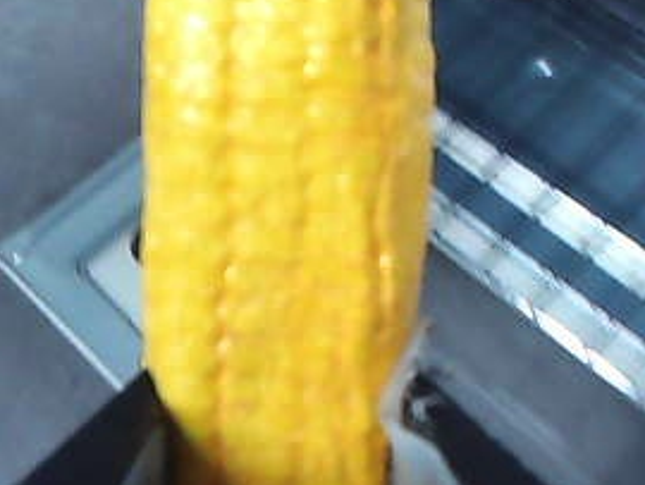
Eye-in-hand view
Range to the corn near (285, 218)? Use meters. Roughly is fine. Return JSON.

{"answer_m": 0.11}

Guess how far pixel (316, 290) is from the lens. Use meters. Roughly is fine. Return JSON.

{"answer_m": 0.11}

Find the depth of pixel (51, 390). Use meters. Roughly is fine. Return JSON.

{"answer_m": 0.46}

pixel (321, 419) further from lens than pixel (123, 259)
Return JSON.

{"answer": false}

